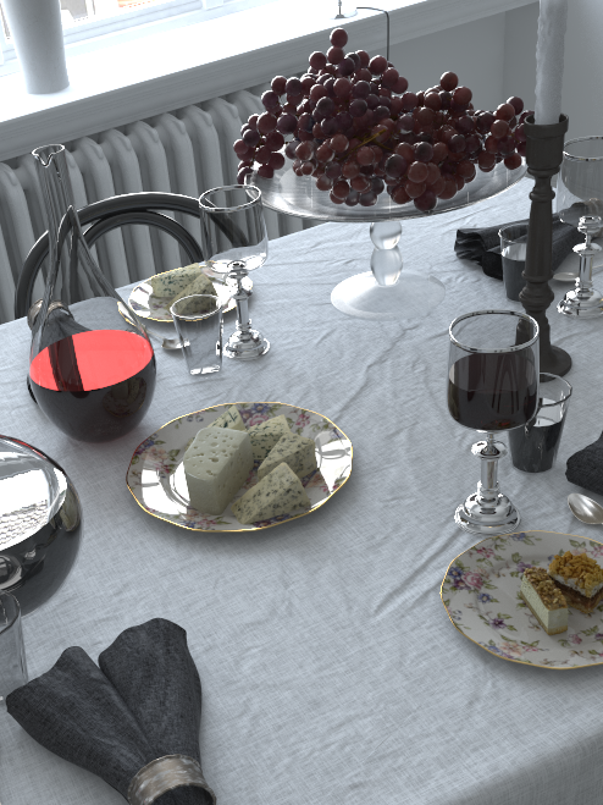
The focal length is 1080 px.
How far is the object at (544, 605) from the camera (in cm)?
95.6
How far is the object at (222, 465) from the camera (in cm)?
118.3
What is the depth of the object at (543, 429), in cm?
112.4
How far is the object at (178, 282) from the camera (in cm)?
161.0
